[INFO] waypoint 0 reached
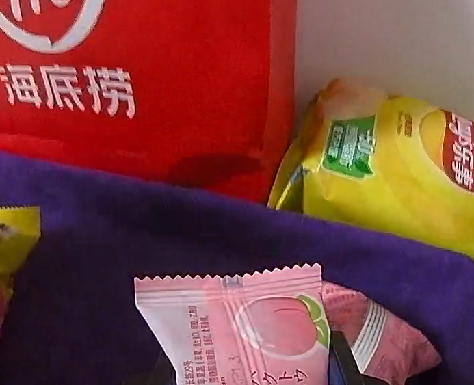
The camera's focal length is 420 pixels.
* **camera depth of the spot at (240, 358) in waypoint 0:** 98 mm
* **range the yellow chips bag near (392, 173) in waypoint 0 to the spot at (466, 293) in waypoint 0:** 77 mm
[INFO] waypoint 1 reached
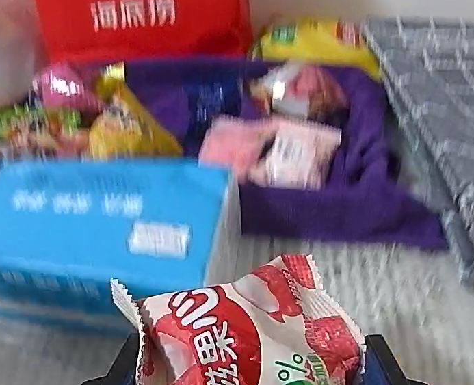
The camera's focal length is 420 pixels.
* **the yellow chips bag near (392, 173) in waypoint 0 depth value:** 220 mm
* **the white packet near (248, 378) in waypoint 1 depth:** 93 mm
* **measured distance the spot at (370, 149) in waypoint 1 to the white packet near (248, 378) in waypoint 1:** 204 mm
